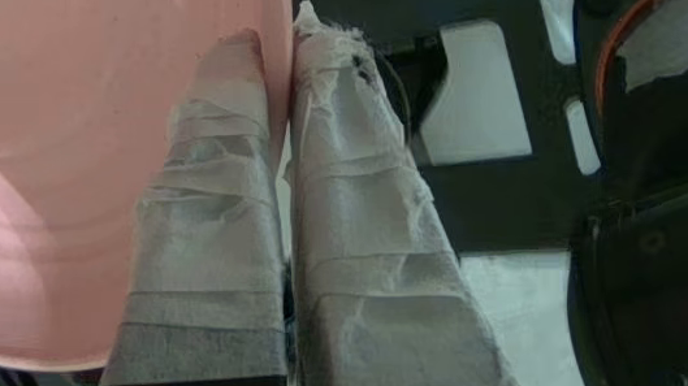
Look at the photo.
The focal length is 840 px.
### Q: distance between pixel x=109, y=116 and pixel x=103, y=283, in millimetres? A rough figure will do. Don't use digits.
forty millimetres

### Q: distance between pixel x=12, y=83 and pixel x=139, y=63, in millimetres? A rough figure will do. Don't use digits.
forty-one millimetres

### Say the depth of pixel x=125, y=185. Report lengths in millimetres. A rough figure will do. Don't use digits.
one hundred ninety-five millimetres

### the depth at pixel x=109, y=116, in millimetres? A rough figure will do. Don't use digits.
one hundred ninety-two millimetres

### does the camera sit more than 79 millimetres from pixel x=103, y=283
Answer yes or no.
yes

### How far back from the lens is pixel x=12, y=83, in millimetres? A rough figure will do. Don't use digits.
one hundred ninety-eight millimetres

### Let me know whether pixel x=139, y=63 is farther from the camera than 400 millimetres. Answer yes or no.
no

